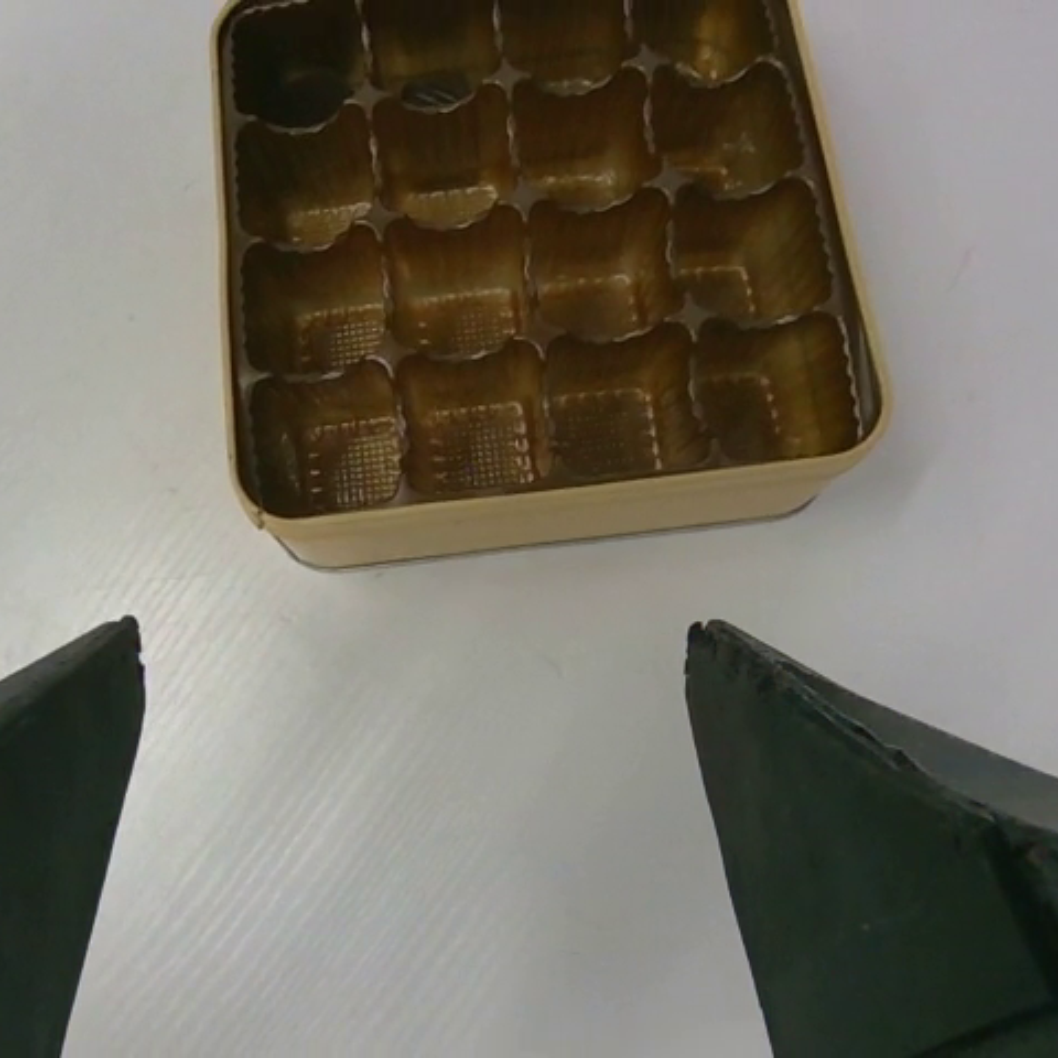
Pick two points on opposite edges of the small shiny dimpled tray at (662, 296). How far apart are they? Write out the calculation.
Real size ≈ 18.0 cm
Opposite edges: (226, 286), (848, 261)
Apparent size = sqrt((848 - 226)^2 + (286 - 261)^2) = 623 px
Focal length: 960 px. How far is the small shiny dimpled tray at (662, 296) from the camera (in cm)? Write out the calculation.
Distance from the camera = focal length * real size / apparent size = 960 * 18.0 / 623 = 27.7 cm
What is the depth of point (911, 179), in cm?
33.5
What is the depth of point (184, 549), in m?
0.320
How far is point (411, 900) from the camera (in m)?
0.290
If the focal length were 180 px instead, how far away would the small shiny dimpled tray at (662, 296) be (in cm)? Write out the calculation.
Distance from the camera = focal length * real size / apparent size = 180 * 18.0 / 623 = 5.2 cm
